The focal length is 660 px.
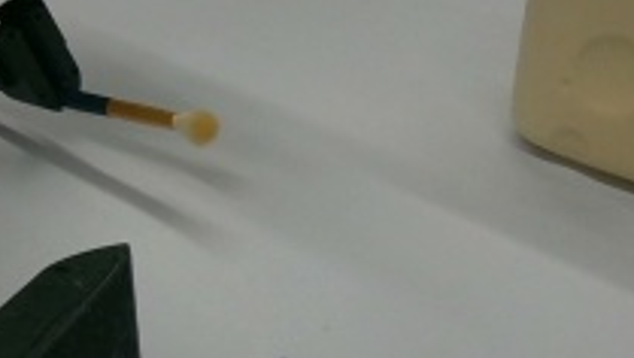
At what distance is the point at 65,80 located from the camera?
27.7cm

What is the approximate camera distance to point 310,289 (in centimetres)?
21.8

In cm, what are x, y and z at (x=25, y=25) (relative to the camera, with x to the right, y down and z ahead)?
(-11.4, -5.9, 26.6)

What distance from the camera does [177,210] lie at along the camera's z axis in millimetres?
255

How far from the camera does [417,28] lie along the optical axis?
1.247 feet

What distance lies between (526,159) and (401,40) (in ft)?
0.405

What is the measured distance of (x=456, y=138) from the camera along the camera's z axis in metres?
0.288

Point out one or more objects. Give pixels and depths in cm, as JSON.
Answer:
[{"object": "stick", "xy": [144, 113], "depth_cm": 25.4}]

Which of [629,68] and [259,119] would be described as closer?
[629,68]

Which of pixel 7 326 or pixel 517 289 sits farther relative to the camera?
pixel 517 289

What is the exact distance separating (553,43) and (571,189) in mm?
56

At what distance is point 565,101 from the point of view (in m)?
0.249

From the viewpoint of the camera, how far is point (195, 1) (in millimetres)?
425

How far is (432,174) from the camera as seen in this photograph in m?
0.267

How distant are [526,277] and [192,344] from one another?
4.39 inches

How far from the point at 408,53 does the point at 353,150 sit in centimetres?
9.7

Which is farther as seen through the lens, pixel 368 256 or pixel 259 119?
pixel 259 119

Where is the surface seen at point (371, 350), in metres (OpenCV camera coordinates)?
(0.017, 0.052, 0.196)
